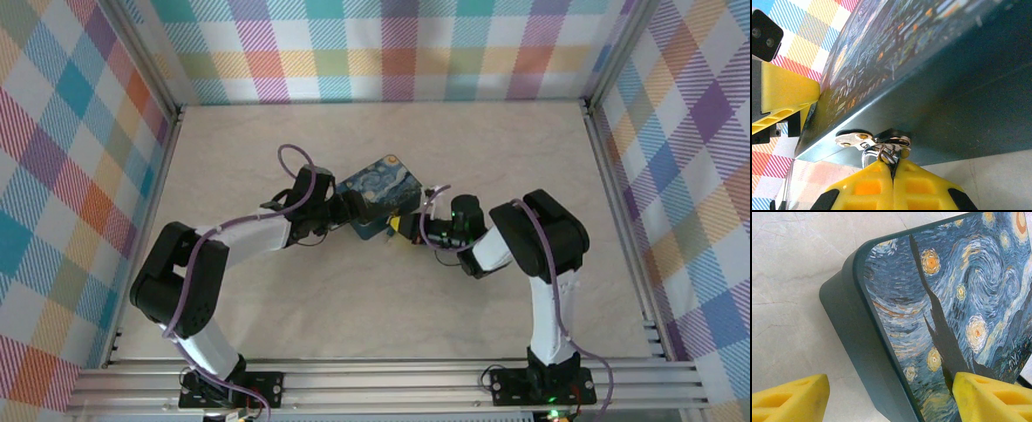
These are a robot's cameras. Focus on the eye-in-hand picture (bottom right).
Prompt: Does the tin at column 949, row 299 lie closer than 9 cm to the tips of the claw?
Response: yep

